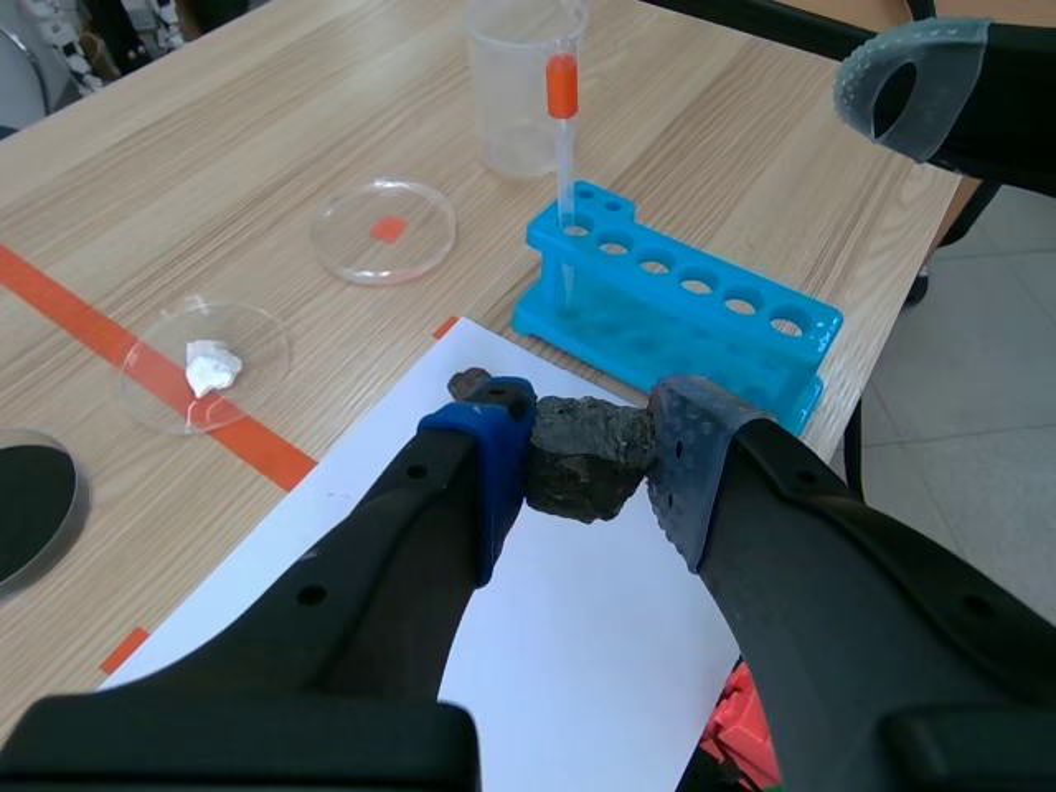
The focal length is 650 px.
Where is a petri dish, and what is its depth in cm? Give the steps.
Position in the image: (380, 235)
Endpoints: (320, 260), (451, 206)
Apparent size = √((451 - 320)² + (260 - 206)²) = 142 px
Actual size ≈ 9.2 cm
Distance = focal length × actual size / apparent size = 650 × 9.2 / 142 = 42.1 cm
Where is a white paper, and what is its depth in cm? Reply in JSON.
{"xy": [596, 652], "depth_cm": 27.0}
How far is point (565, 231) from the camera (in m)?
0.313
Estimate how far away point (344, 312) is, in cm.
37.8
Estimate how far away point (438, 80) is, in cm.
52.1
